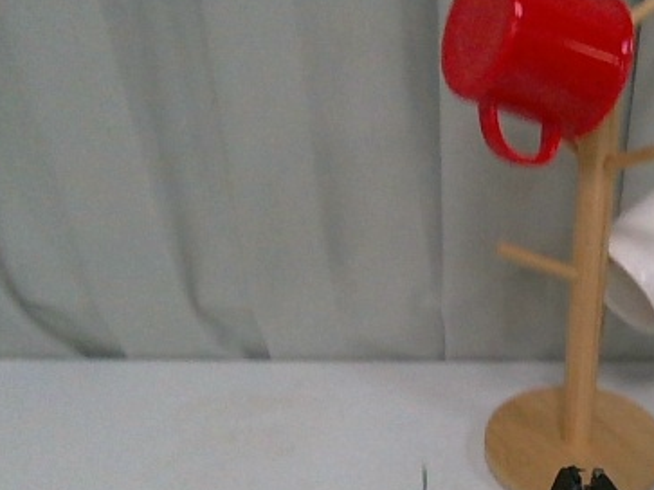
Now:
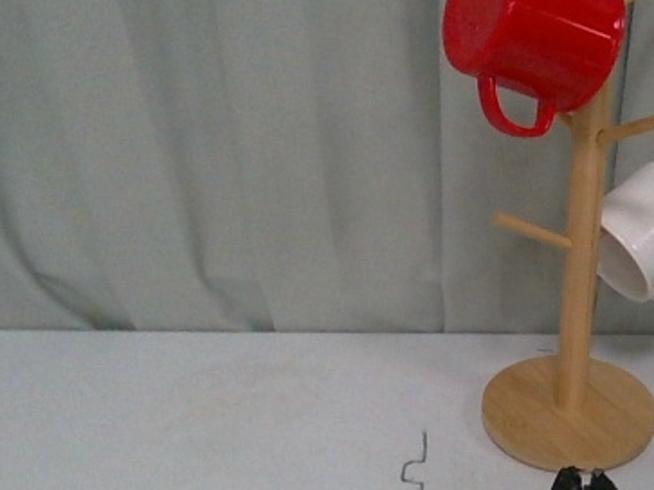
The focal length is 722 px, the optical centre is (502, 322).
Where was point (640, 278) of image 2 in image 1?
[649, 308]
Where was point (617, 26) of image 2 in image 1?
[624, 50]
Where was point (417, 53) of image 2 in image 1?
[415, 75]
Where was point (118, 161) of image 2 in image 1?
[106, 187]
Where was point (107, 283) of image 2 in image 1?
[96, 311]
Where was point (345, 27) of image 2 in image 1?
[340, 49]
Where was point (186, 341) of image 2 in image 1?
[178, 370]
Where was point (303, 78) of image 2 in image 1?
[297, 101]
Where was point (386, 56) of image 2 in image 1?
[383, 79]
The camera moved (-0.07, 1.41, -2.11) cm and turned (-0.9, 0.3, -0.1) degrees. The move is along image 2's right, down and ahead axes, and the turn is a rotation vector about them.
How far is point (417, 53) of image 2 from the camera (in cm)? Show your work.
Match in image 1: (415, 75)
Lens distortion: small
Corrected for the turn = (415, 75) rotated by (0.9, -0.3, 0.1) degrees = (411, 62)
Parallax in y = 62 - 53 = 9 px, too small to triangulate
Estimated depth ~ 47.5 cm
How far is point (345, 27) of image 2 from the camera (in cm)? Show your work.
Match in image 1: (340, 49)
Lens distortion: small
Corrected for the turn = (340, 49) rotated by (0.9, -0.3, 0.1) degrees = (336, 35)
Parallax in x = 336 - 345 = -9 px, too small to triangulate
Estimated depth ~ 46.0 cm
